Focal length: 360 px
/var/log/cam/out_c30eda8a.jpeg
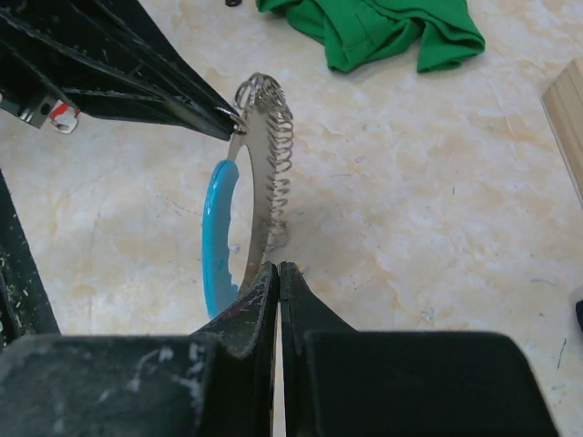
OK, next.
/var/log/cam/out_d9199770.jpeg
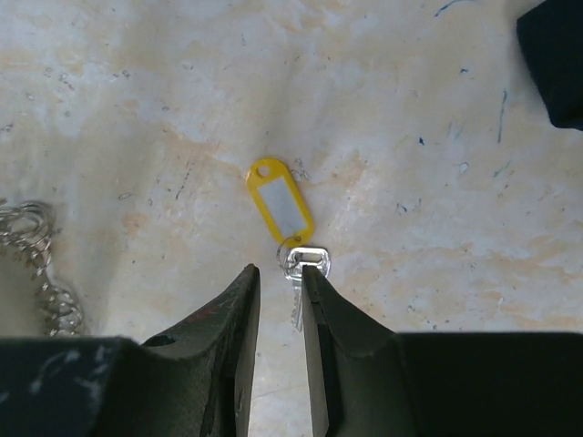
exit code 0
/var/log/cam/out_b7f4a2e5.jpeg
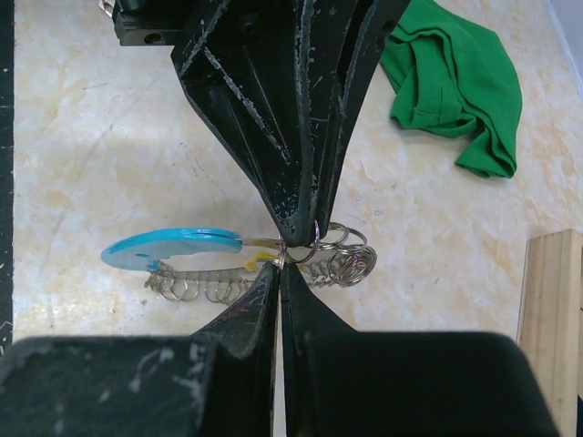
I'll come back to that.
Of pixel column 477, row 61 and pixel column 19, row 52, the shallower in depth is pixel column 19, row 52.
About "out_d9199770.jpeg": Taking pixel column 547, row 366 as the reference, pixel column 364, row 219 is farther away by 15 cm.
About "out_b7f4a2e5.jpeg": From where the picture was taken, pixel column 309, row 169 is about 12 cm away.
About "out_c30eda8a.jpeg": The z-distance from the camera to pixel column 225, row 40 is 42 cm.
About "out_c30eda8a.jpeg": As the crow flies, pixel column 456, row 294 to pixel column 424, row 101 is 20 cm.
